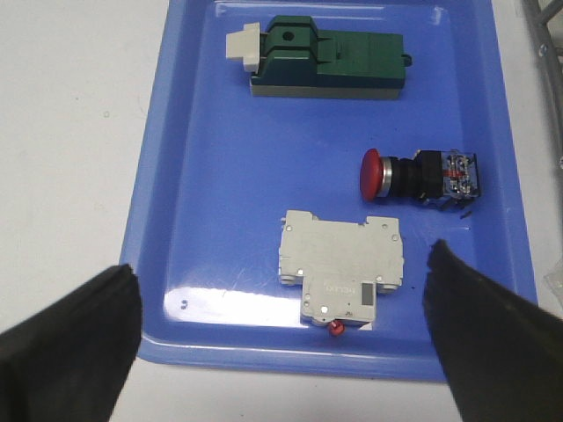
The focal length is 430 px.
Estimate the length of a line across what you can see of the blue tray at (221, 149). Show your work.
Actual size ≈ 26.2 cm
Edge pixels: (135, 190), (519, 190)
Size in pixels = 519 - 135 = 384 px
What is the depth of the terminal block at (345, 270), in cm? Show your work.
Actual size ≈ 7.6 cm
Edge pixels: (278, 265), (402, 275)
Size in pixels = √((402 - 278)² + (275 - 265)²) = 124 px
Depth = focal length × actual size / size in pixels = 430 × 7.6 / 124 = 26.4 cm
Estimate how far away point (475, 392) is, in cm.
8.6
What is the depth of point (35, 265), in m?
0.311
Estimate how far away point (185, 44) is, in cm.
35.4
